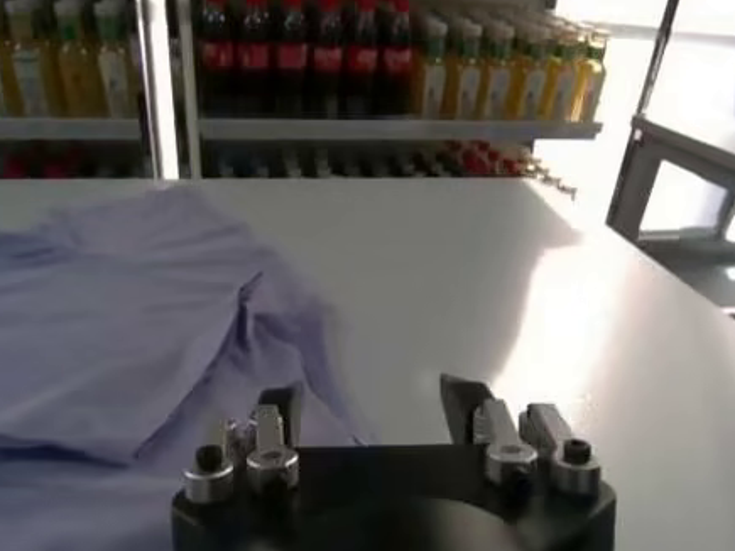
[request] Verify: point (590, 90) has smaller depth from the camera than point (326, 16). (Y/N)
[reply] N
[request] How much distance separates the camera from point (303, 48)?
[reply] 108.5 centimetres
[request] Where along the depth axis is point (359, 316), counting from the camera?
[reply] 41.3 centimetres
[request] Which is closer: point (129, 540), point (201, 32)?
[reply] point (129, 540)
